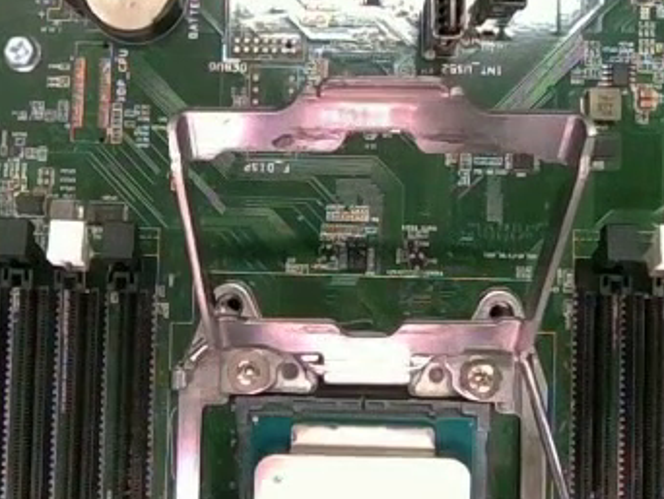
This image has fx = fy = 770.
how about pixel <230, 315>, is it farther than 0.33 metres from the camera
nope
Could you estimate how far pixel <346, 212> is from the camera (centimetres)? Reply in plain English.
Looking through the camera, pixel <346, 212> is about 16.2 centimetres away.
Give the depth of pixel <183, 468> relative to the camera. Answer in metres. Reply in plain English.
Pixel <183, 468> sits 0.160 metres from the camera.
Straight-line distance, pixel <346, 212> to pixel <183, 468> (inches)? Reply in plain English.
From pixel <346, 212> to pixel <183, 468> it is 2.5 inches.
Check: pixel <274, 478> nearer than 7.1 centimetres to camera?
nope
